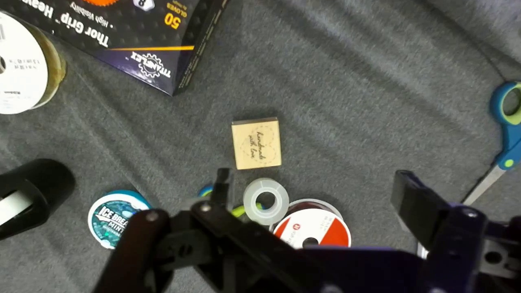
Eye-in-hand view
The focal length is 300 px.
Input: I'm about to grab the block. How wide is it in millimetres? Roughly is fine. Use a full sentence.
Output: A grasp on the block requires a jaw opening of about 51 mm.
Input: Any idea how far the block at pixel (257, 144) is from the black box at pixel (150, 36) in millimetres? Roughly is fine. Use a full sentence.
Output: The distance of the block from the black box is about 143 mm.
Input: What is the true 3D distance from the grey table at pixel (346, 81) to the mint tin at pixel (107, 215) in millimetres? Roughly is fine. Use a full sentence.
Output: Measured point to point, the grey table and the mint tin are 313 mm apart.
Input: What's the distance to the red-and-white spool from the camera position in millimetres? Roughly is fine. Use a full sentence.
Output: As far as I can tell, the red-and-white spool is 357 mm from the camera.
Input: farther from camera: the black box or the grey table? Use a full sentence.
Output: Ranking the black box and the grey table by depth, the farther comes out as the grey table.
